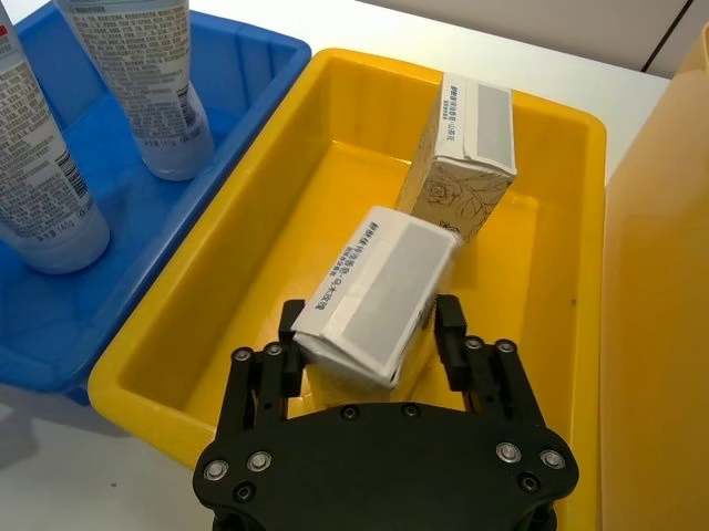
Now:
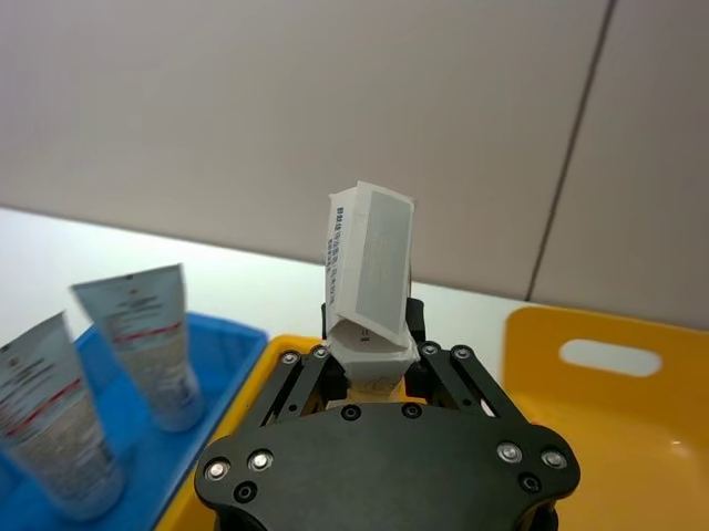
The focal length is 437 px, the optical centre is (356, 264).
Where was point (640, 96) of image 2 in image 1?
out of view
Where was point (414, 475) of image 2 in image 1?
on the gripper
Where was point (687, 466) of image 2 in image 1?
out of view
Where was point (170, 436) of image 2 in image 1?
[169, 185]
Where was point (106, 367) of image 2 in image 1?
[74, 90]
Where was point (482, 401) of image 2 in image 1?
on the gripper
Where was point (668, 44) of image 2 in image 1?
out of view
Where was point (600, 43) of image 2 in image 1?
out of view
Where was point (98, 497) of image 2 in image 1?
[71, 241]
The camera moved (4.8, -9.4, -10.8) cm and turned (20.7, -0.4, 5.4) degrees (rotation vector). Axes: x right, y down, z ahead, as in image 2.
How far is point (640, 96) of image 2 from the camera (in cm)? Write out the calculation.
Match in image 1: out of view, so can't triangulate
Depth by eye ≈ 37.6 cm
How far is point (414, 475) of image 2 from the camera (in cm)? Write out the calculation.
Match in image 1: it moves with the camera, so can't triangulate
Depth by eye ≈ 10.3 cm
